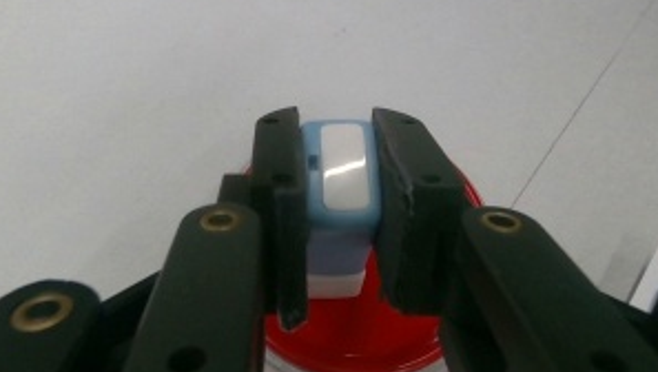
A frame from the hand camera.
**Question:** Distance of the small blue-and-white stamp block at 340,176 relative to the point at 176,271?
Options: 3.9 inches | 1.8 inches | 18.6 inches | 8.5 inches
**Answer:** 1.8 inches

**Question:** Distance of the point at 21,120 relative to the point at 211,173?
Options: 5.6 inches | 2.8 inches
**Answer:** 2.8 inches

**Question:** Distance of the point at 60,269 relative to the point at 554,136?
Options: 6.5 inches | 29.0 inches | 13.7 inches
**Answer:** 6.5 inches

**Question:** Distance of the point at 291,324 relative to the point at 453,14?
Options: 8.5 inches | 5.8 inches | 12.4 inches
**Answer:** 5.8 inches

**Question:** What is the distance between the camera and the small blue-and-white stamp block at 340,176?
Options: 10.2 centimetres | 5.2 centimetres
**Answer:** 10.2 centimetres

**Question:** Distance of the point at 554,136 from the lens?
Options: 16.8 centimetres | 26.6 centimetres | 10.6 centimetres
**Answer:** 16.8 centimetres

